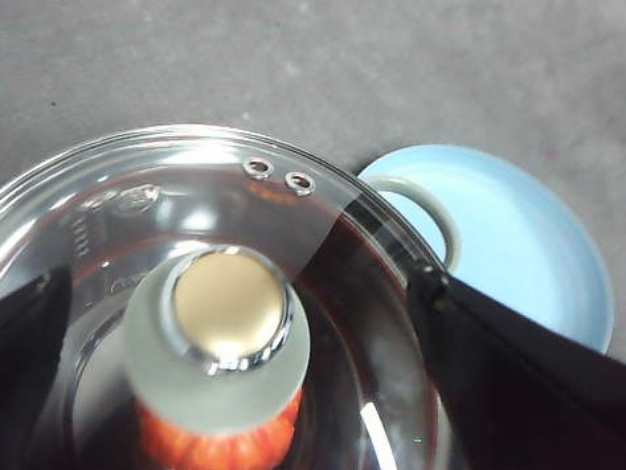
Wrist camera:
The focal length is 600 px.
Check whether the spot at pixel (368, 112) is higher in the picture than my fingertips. yes
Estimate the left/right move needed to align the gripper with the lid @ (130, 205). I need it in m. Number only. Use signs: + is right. -0.058
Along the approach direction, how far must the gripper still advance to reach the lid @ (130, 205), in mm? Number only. 172
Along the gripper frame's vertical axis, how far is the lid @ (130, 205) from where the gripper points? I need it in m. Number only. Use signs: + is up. -0.061
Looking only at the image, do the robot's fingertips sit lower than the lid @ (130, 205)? yes
